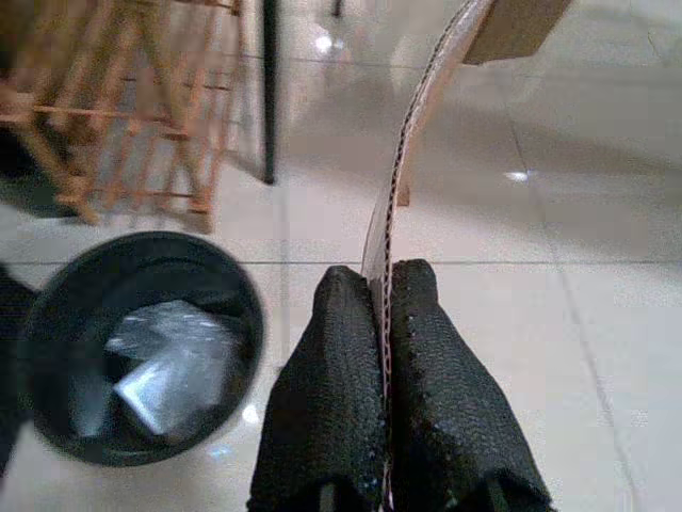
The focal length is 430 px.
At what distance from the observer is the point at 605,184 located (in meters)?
0.938

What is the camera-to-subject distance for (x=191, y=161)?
60.2 centimetres

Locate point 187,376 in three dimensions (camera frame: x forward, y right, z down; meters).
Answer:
(0.589, -0.211, 0.174)

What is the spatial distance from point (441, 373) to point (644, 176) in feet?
3.723

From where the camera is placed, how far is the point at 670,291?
83.7cm

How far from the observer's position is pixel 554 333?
2.521 feet

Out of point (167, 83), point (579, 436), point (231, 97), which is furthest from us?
point (231, 97)

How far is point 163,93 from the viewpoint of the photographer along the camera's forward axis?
49.2 centimetres

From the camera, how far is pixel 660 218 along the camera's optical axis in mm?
914

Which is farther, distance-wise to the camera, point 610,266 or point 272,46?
point 610,266

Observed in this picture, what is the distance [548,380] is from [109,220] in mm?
806

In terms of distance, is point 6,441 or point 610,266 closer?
point 6,441

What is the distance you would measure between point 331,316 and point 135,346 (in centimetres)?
58.3

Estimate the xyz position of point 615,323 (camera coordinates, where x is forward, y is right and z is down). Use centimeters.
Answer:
(79.2, 51.3, 13.7)

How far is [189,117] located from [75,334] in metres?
0.299

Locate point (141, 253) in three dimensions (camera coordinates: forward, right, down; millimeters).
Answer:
(501, -233, 4)

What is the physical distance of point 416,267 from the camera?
88mm

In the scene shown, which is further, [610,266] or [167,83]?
[610,266]

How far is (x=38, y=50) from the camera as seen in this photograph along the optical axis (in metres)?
0.544

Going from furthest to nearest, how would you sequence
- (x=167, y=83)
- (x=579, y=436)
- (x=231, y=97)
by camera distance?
(x=231, y=97), (x=579, y=436), (x=167, y=83)

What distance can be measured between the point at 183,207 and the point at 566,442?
2.488 ft

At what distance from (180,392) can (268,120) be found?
0.426 m

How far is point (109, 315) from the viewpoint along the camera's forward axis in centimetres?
54.3
